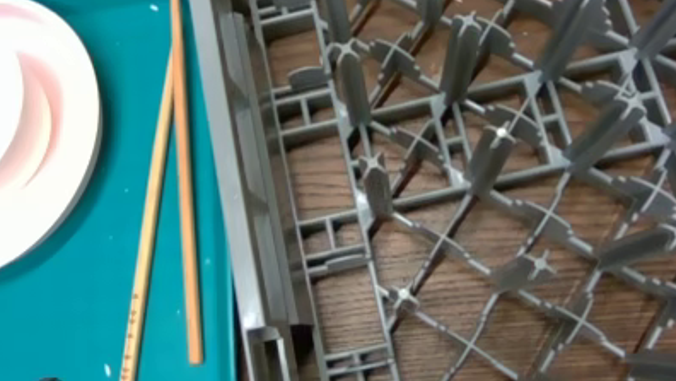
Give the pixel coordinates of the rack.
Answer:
(511, 159)

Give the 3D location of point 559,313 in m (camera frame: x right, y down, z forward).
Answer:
(0.110, 0.061, 0.272)

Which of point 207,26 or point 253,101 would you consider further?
point 253,101

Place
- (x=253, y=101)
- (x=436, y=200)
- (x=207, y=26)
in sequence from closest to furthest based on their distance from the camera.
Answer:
(x=207, y=26) < (x=253, y=101) < (x=436, y=200)

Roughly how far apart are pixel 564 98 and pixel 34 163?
0.301 metres

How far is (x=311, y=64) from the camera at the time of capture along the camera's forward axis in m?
0.337

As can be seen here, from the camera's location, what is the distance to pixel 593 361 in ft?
0.899

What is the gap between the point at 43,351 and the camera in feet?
1.021

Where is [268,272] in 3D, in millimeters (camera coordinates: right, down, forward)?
(-28, 33, 221)

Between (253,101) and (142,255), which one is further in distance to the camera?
(142,255)

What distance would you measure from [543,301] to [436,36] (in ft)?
0.532

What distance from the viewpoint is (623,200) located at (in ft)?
0.957

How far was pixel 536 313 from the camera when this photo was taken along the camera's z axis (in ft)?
0.935

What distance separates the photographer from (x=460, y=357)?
0.279 metres

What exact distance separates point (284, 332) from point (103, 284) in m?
0.154

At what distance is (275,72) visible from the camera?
0.338 meters

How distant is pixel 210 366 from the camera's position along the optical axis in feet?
0.980

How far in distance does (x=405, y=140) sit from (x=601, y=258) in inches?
4.56
